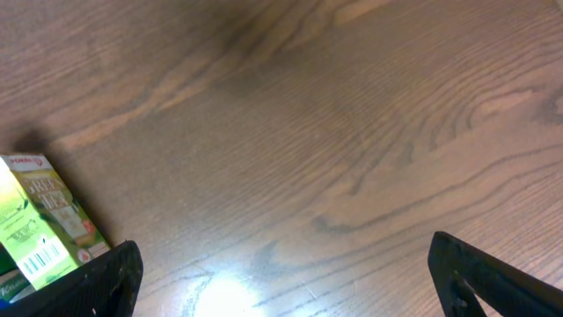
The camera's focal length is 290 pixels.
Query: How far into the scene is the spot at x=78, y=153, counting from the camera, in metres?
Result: 0.293 m
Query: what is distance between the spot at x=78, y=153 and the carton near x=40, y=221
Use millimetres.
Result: 82 mm
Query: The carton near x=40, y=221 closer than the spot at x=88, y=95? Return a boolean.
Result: true
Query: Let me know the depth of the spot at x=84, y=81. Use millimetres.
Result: 298 mm
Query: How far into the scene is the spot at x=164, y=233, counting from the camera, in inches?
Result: 11.7 in
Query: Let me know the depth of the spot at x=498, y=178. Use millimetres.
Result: 337 mm
